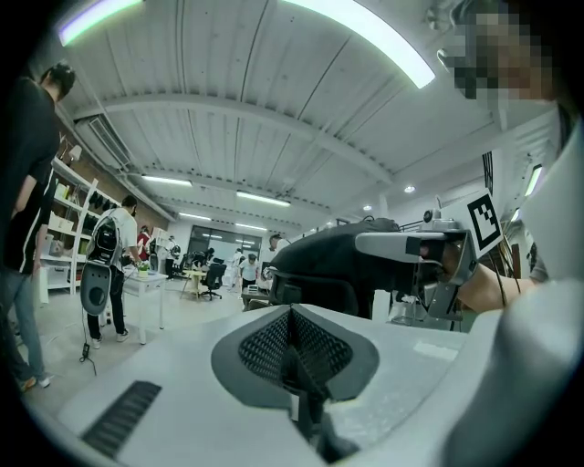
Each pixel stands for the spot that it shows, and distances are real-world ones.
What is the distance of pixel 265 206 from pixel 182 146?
2.732 metres

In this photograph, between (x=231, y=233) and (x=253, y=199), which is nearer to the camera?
(x=253, y=199)

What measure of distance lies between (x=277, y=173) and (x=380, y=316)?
3.271 metres

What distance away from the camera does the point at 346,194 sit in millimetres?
3100

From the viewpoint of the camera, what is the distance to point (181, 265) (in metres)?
4.469

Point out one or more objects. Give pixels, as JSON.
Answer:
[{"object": "draped chair", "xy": [333, 264]}]

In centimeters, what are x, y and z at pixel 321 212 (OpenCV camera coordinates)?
(85.5, -61.0, 388.6)

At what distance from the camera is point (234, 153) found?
2.098m

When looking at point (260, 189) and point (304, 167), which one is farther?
point (260, 189)

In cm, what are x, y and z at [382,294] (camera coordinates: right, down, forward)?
(156.1, 103.6, 200.8)

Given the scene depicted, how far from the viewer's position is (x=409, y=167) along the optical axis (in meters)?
1.816

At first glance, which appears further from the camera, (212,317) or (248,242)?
(248,242)

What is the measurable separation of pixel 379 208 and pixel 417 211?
5171 millimetres

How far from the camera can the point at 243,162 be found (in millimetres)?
2343

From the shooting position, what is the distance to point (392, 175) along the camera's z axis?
2123 millimetres

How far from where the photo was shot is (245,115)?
1230 millimetres

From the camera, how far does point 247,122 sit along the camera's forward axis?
1512mm

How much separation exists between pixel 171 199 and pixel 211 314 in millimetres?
4193
